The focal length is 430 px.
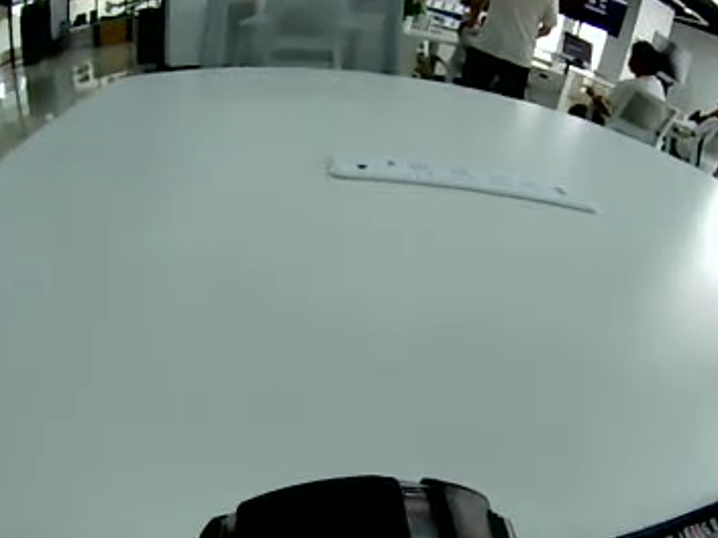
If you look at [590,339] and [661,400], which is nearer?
[661,400]

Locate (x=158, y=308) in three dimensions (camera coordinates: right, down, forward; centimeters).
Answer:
(-11.3, 1.9, 22.6)

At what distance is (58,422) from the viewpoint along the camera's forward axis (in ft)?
0.523

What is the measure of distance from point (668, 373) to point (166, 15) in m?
5.695

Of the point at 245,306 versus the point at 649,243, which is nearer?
the point at 245,306

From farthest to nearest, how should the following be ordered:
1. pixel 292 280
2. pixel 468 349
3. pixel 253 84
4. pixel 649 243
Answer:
1. pixel 253 84
2. pixel 649 243
3. pixel 292 280
4. pixel 468 349

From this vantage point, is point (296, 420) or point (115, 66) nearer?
point (296, 420)

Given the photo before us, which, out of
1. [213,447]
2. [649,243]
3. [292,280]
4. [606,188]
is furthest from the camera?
[606,188]

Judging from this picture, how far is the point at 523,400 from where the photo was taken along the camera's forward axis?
0.202 metres

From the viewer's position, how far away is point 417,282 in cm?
26.9

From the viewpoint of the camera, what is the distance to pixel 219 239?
0.285m

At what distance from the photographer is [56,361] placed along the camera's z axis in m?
0.187

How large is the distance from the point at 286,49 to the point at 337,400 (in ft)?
3.148

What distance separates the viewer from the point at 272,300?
241 mm

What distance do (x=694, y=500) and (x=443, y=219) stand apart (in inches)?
10.58

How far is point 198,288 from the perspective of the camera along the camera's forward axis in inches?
9.57

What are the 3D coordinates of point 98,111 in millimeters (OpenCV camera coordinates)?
(-388, -257, 544)

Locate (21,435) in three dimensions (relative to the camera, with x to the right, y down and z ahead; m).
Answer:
(-0.163, 0.068, 0.150)

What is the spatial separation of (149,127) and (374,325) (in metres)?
0.411

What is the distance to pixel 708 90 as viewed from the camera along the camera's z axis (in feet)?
11.309

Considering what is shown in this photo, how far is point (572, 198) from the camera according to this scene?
43.5 centimetres

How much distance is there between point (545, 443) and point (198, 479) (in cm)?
15.9

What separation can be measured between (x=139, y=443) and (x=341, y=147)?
0.353m
